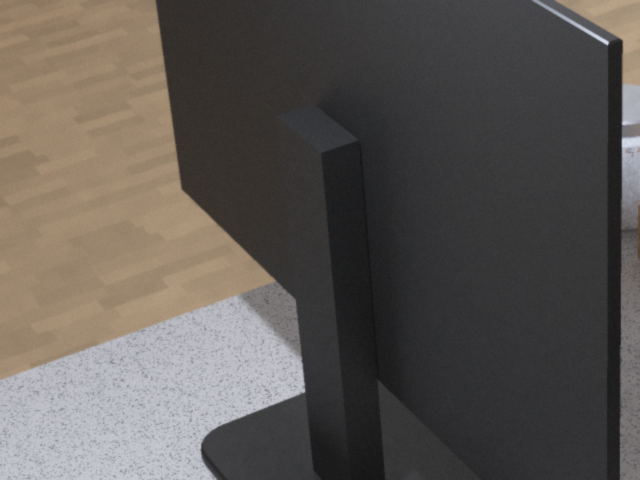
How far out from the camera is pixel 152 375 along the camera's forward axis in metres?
1.384

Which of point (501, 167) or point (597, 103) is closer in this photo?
point (597, 103)

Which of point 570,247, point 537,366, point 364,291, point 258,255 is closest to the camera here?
point 570,247

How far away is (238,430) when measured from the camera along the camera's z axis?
51.32 inches

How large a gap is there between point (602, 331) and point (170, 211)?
2.408 m

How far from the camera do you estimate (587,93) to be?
33.46 inches

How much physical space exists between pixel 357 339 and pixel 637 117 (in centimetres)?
40.2

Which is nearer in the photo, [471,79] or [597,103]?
[597,103]

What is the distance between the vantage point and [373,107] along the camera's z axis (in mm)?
1057

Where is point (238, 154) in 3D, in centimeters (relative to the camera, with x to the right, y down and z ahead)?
(-5.5, -5.8, 127.1)

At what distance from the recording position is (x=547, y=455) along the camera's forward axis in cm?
100.2

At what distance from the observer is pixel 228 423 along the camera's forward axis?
1.311 m

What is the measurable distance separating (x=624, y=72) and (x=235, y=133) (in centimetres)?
242.1

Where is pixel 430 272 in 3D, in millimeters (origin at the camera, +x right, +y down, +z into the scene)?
(62, 18, 1059)

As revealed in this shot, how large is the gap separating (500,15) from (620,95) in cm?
8.7

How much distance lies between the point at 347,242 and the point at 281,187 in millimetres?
119

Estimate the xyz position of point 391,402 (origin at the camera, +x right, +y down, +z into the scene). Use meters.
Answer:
(0.050, 0.114, 1.317)

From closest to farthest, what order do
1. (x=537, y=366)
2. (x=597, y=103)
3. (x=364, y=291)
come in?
(x=597, y=103) → (x=537, y=366) → (x=364, y=291)

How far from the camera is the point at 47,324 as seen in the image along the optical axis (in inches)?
118.48

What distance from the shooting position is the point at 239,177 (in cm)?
128.3

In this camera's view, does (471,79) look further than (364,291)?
No

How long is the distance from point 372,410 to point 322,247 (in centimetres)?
12.6

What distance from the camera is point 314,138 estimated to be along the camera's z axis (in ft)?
3.578
